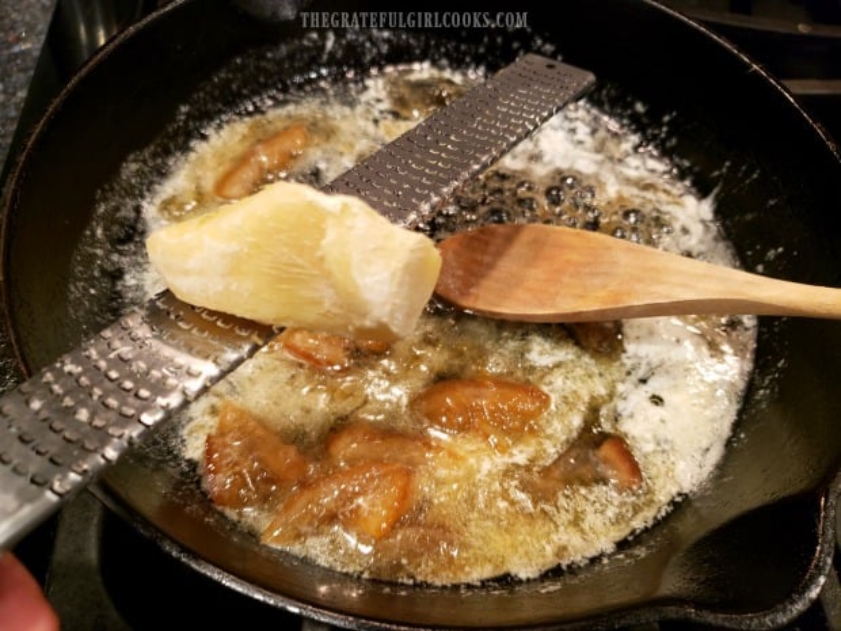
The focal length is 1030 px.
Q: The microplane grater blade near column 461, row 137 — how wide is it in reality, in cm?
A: 2.5 cm
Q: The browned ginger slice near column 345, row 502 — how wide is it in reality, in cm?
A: 2.2 cm
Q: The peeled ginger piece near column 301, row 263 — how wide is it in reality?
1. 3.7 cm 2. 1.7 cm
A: 1
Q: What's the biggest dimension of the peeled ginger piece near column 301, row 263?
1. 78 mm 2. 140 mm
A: 1
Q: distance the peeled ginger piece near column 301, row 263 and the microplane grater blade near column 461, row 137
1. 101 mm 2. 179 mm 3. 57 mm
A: 1
